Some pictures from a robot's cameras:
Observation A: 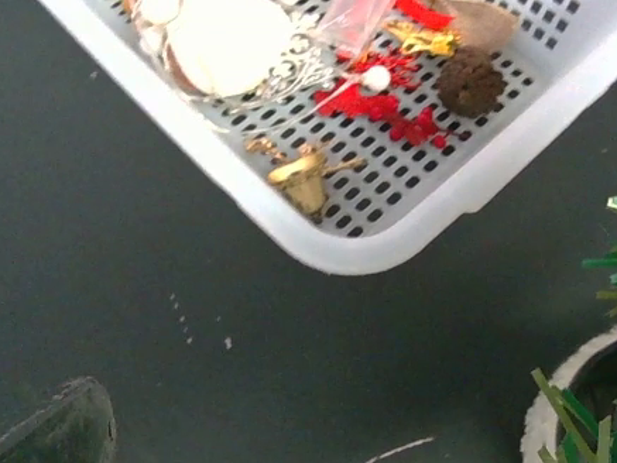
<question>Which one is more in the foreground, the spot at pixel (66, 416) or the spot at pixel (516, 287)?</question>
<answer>spot at pixel (66, 416)</answer>
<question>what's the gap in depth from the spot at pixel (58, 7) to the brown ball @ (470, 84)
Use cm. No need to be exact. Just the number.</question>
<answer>5</answer>
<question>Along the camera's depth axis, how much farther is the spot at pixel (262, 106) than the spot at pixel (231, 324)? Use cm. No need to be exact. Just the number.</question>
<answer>5</answer>
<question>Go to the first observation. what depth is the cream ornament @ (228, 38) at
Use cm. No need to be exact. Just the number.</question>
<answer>34</answer>
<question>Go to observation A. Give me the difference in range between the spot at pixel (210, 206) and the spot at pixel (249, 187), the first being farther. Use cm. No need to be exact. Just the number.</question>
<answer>12</answer>
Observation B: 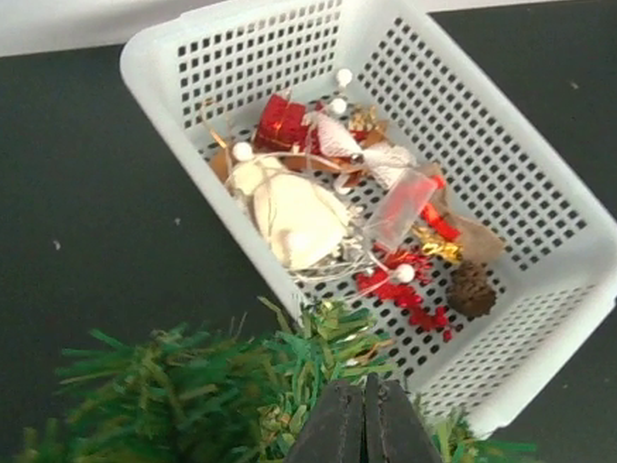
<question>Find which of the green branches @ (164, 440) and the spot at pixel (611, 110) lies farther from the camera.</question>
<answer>spot at pixel (611, 110)</answer>
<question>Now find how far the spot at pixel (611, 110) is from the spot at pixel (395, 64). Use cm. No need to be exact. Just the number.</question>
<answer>34</answer>
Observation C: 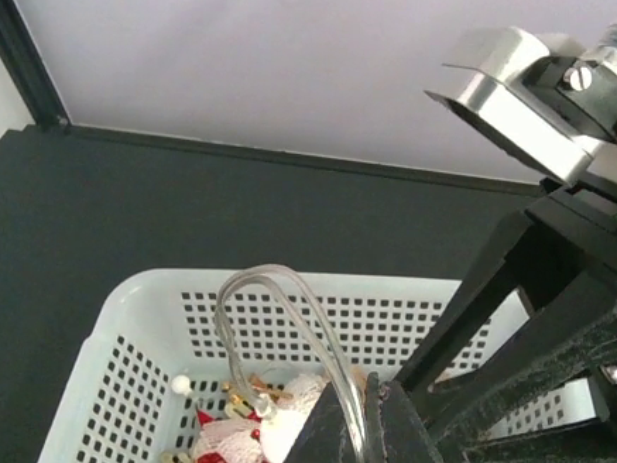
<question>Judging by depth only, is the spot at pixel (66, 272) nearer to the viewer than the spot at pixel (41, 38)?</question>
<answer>Yes.</answer>
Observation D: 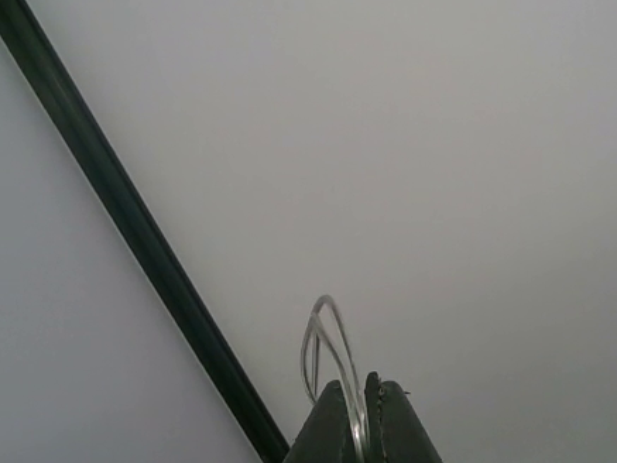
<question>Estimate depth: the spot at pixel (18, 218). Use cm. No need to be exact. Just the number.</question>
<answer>51</answer>
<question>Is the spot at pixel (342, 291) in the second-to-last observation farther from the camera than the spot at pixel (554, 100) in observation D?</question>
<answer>No.</answer>
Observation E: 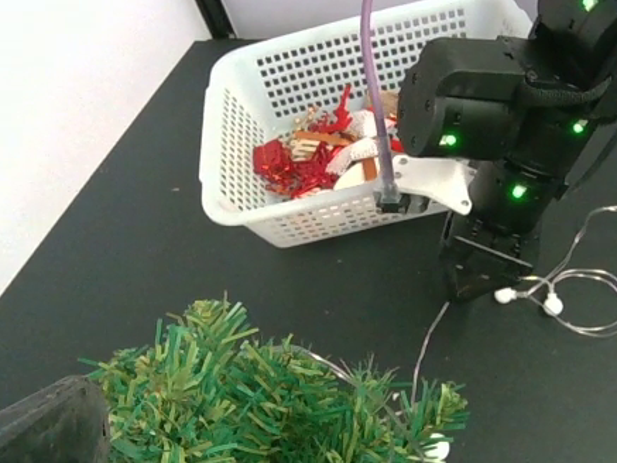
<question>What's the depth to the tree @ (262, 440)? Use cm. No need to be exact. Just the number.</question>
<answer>25</answer>
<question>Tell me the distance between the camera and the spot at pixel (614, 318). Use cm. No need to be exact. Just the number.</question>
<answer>45</answer>
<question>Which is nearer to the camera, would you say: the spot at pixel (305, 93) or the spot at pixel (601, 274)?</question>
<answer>spot at pixel (601, 274)</answer>
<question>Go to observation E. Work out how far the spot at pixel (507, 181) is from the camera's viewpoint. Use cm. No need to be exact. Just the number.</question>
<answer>36</answer>
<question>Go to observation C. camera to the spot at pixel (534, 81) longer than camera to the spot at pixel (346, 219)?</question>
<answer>No.</answer>
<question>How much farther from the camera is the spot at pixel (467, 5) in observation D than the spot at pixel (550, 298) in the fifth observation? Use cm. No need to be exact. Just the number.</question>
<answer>7</answer>
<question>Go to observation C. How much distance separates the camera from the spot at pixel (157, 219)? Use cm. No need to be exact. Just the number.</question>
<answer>61</answer>
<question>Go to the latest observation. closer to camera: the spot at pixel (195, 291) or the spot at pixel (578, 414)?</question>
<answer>spot at pixel (578, 414)</answer>
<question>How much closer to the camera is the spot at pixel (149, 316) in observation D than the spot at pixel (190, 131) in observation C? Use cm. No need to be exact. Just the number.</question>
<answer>12</answer>
